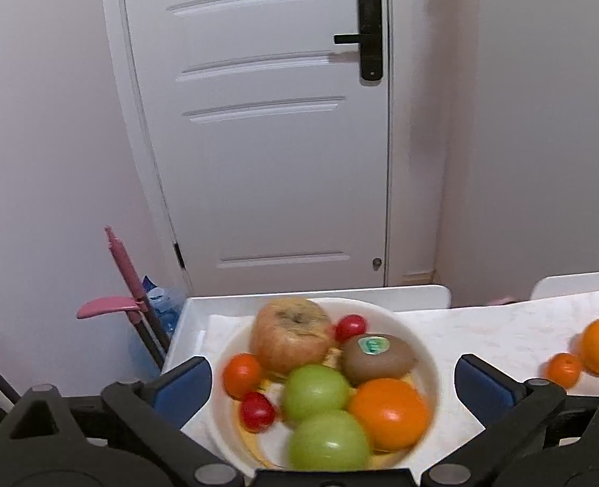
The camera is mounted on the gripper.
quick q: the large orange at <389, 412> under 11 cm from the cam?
No.

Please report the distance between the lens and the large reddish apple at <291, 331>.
31.1 cm.

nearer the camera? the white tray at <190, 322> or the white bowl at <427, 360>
The white bowl.

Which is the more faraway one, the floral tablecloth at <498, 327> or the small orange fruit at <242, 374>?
The floral tablecloth.

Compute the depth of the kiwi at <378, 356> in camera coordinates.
31.1 cm.

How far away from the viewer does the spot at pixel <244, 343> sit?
35.6 cm.

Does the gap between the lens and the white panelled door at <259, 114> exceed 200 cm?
No.

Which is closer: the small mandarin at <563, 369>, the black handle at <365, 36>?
The small mandarin.

